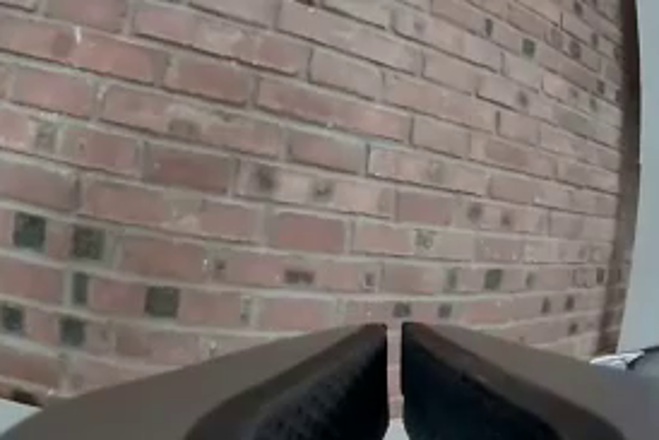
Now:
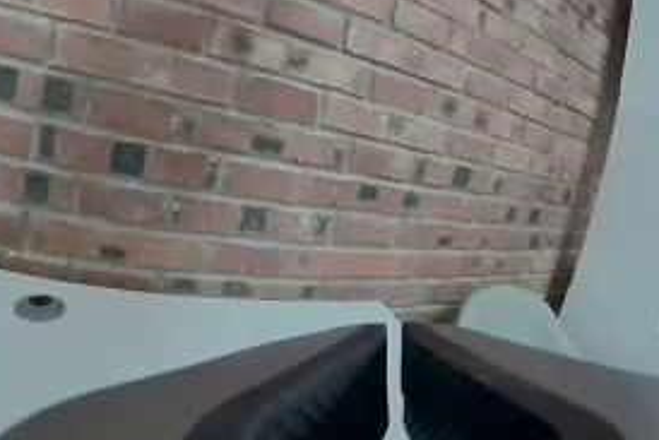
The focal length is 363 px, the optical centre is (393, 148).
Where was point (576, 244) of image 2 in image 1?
[614, 320]
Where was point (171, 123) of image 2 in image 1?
[203, 265]
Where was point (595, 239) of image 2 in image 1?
[633, 311]
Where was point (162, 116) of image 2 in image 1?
[193, 259]
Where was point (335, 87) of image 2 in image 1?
[361, 212]
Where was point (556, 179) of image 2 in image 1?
[588, 261]
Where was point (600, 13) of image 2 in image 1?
[609, 87]
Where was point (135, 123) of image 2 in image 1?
[167, 267]
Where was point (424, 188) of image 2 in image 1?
[457, 297]
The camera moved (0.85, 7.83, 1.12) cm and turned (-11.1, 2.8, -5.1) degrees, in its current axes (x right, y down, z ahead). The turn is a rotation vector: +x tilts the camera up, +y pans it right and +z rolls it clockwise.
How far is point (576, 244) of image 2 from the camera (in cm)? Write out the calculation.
Same point in image 1: (614, 320)
Lens distortion: too large to triangulate
Depth ≈ 97.4 cm
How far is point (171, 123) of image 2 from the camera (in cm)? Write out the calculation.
Same point in image 1: (203, 265)
Lens distortion: too large to triangulate
Depth ≈ 43.4 cm
